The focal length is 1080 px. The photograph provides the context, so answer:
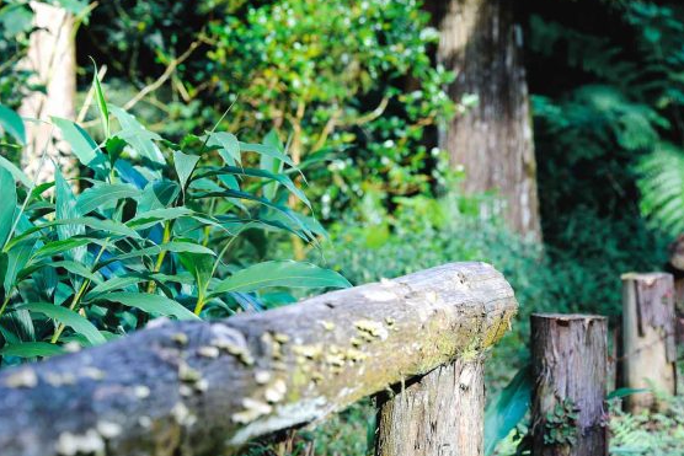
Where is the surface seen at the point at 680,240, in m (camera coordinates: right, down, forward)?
(2.05, 0.07, 6.46)

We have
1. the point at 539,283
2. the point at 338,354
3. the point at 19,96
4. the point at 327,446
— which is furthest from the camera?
the point at 539,283

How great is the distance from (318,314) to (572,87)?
9629 millimetres

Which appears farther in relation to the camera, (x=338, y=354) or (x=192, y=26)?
(x=192, y=26)

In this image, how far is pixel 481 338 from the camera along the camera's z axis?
3124 mm

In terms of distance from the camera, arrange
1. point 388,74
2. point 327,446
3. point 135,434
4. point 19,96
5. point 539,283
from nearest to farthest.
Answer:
point 135,434
point 327,446
point 19,96
point 539,283
point 388,74

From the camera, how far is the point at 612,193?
11.0 metres

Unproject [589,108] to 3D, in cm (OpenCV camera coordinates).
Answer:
(235, -113, 1020)

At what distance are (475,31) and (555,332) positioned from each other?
5.15 meters

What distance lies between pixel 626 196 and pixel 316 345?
9281mm

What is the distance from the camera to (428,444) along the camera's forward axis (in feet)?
9.67

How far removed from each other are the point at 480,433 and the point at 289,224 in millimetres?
848

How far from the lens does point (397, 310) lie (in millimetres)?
2738

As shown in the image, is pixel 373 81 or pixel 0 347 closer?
pixel 0 347

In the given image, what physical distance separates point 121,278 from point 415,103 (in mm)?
5556

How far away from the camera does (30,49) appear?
6450mm

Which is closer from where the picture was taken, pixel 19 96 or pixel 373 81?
pixel 19 96

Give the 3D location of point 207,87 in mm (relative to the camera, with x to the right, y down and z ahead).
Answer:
(-1104, -1152, 8971)

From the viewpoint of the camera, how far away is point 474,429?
307cm

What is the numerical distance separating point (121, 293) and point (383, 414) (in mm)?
805

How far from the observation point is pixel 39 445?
62.7 inches

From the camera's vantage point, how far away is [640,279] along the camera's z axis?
18.1ft

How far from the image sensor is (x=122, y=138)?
3306mm
